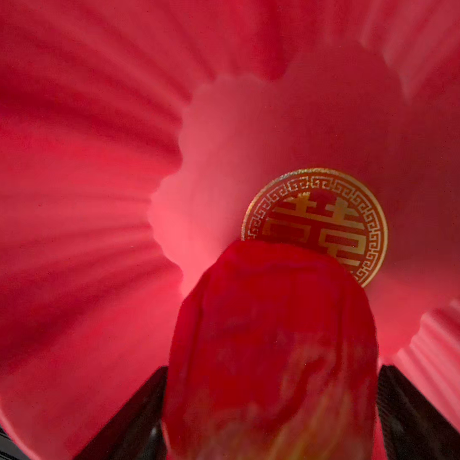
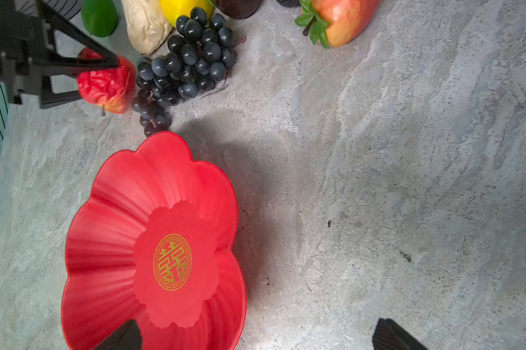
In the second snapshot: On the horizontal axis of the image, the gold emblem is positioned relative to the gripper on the left.
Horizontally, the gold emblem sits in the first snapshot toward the right.
